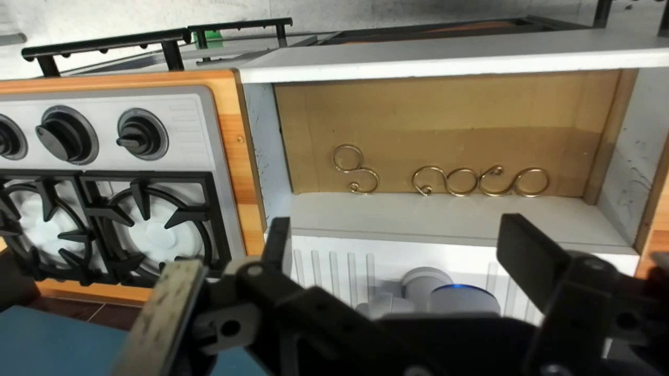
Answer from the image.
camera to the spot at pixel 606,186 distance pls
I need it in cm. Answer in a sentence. The spot at pixel 606,186 sits 32.5 cm from the camera.
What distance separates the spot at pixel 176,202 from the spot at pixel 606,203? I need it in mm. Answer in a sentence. The Euclidean distance from the spot at pixel 176,202 to the spot at pixel 606,203 measures 379 mm.
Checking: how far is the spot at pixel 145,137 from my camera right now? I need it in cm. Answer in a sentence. Measured from the camera, the spot at pixel 145,137 is 33.9 cm away.
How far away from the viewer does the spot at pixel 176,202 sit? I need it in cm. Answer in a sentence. The estimated depth of the spot at pixel 176,202 from the camera is 35.8 cm.
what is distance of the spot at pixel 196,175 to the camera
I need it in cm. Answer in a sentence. Measured from the camera, the spot at pixel 196,175 is 35.0 cm away.
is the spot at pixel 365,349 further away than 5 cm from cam yep
